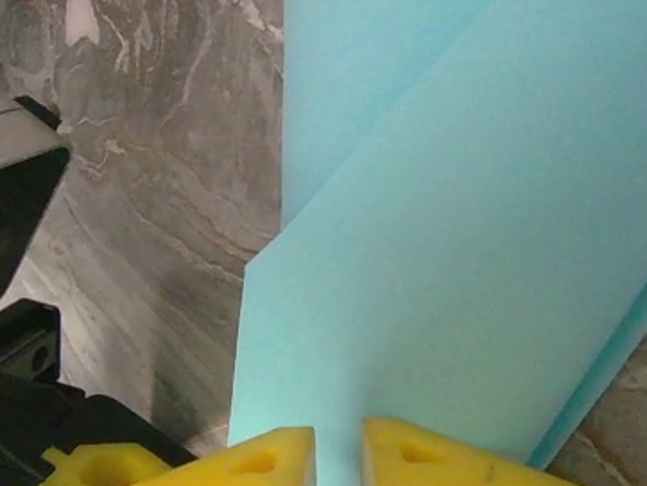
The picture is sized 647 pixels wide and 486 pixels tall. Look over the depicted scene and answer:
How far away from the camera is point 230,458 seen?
82mm

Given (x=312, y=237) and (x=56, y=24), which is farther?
(x=56, y=24)

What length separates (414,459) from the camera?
0.271ft

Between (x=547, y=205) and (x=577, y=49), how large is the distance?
0.01 meters

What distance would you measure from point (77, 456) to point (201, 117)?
0.07 meters

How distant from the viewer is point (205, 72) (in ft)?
0.45

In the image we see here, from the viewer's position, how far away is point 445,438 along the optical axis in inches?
3.36

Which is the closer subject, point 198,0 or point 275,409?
point 275,409

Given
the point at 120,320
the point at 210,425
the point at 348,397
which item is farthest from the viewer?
the point at 120,320

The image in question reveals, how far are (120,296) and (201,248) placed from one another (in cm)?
4.6

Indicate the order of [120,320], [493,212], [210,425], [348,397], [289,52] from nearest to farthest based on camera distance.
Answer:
[493,212], [348,397], [289,52], [210,425], [120,320]

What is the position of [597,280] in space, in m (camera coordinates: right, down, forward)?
(0.027, 0.004, 0.068)

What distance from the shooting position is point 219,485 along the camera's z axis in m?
0.07

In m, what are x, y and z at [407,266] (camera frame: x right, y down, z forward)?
(0.010, 0.003, 0.082)

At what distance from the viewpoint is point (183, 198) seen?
15.0 cm

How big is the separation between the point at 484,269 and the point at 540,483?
0.074ft

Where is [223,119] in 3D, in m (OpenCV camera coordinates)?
(-0.019, -0.024, 0.134)

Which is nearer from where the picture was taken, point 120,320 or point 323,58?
point 323,58

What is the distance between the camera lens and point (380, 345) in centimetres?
8.8

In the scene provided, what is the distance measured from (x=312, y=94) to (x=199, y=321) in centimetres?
7.3

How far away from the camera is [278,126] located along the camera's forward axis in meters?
0.12

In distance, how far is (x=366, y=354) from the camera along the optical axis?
90 mm

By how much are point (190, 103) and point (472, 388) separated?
8.9 centimetres
